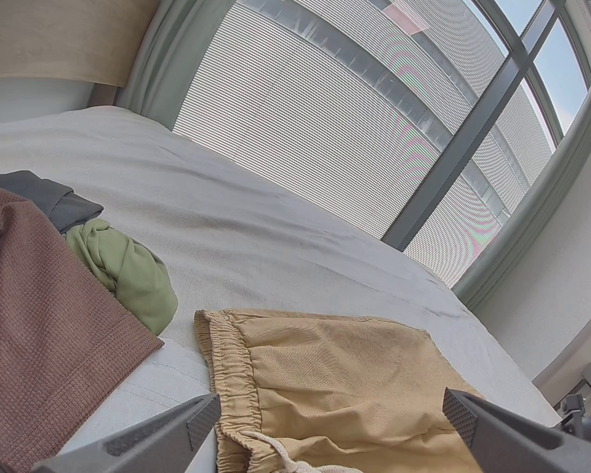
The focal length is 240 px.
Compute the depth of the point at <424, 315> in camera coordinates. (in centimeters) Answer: Around 57.9 cm.
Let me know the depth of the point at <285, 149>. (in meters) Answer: About 1.156 m from the camera.
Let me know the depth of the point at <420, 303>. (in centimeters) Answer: Looks like 65.3 cm.
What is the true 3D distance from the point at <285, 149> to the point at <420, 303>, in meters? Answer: Looks like 0.907 m.
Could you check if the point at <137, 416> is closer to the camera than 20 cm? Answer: Yep.
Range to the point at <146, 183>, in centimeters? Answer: Looks like 41.2 cm.
